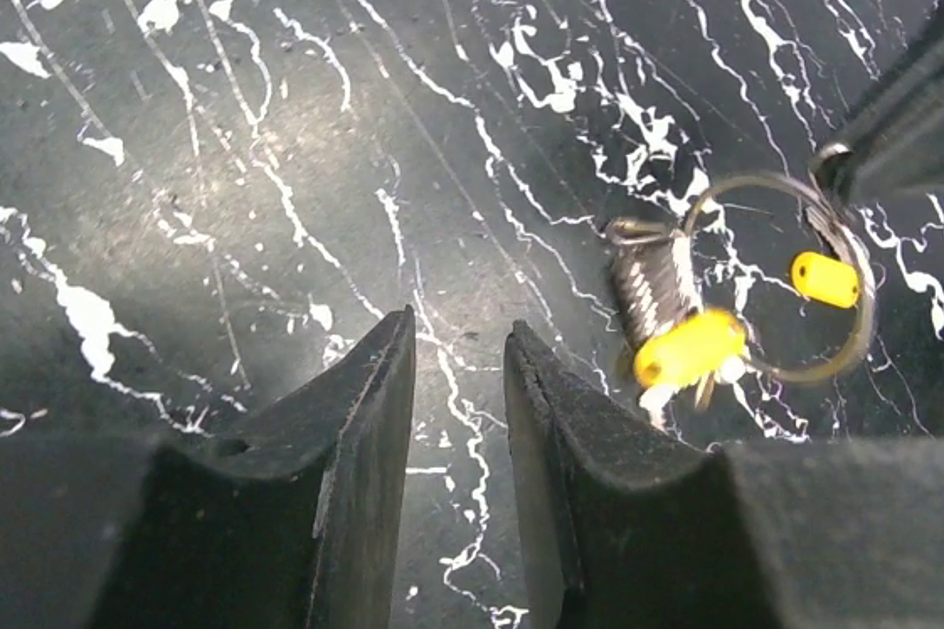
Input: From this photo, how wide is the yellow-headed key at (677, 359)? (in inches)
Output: 0.9
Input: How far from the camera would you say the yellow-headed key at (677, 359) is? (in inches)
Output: 10.6
